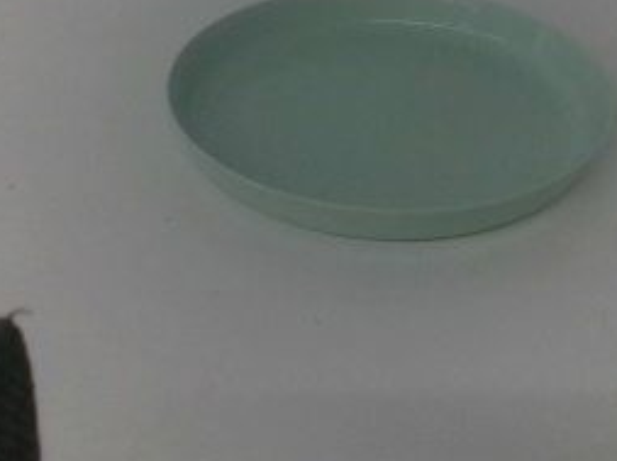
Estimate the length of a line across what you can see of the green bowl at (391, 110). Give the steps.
True size ≈ 18.4 cm
Opposite edges: (174, 113), (615, 113)
Size in pixels = 615 − 174 = 441 px
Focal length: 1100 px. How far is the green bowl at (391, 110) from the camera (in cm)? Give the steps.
Depth = focal length × true size / size in pixels = 1100 × 18.4 / 441 = 45.9 cm
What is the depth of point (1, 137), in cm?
46.2
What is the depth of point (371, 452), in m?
0.321
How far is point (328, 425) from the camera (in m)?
0.329
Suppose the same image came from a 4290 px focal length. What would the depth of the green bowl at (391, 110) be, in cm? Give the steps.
Depth = focal length × true size / size in pixels = 4290 × 18.4 / 441 = 179.0 cm
